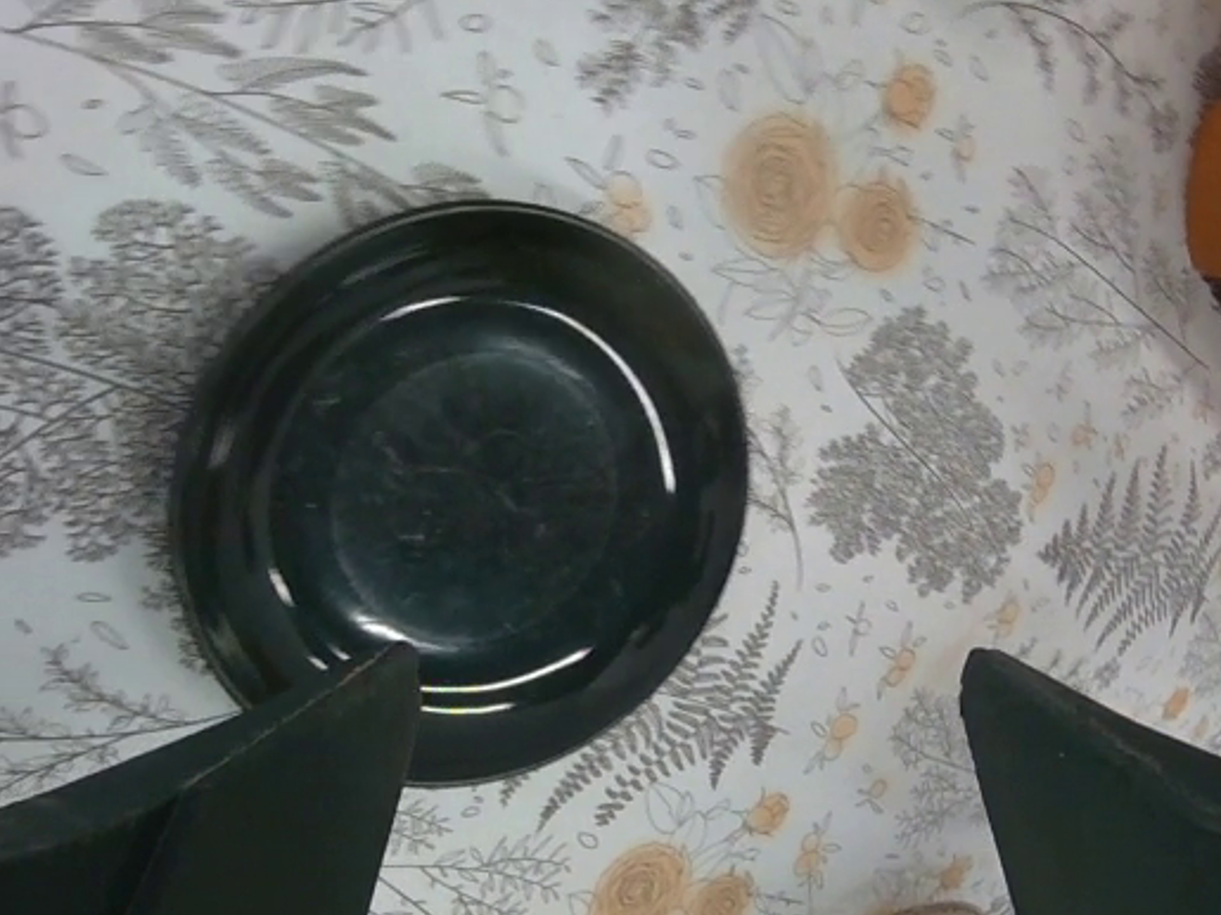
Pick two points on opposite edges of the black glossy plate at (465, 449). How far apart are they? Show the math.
Physical size: about 14.7 cm
Opposite edges: (212, 369), (714, 599)
Apparent size = sqrt((714 - 212)^2 + (599 - 369)^2) = 552 px
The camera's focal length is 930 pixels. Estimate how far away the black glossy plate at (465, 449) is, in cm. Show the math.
Distance from the camera = focal length * physical size / apparent size = 930 * 14.7 / 552 = 24.8 cm
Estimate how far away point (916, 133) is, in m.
0.290
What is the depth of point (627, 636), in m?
0.272
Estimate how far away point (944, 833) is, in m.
0.423
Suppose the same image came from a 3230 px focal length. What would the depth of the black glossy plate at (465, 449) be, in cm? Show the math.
Distance from the camera = focal length * physical size / apparent size = 3230 * 14.7 / 552 = 86.0 cm
